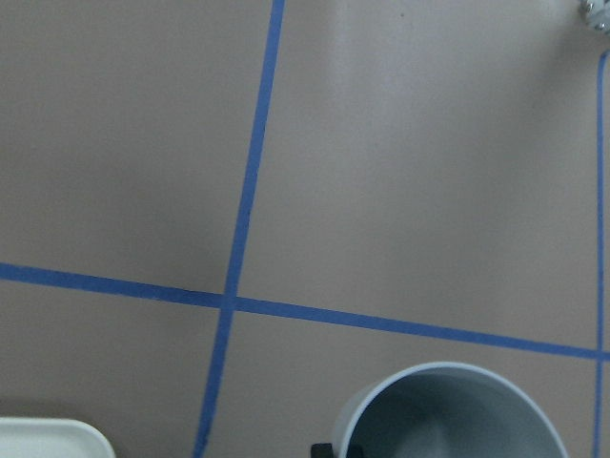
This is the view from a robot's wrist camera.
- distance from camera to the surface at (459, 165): 42 cm
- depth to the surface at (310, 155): 36 cm
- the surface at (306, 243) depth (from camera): 35 cm
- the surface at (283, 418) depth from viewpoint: 32 cm
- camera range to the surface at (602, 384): 46 cm
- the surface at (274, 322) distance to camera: 33 cm
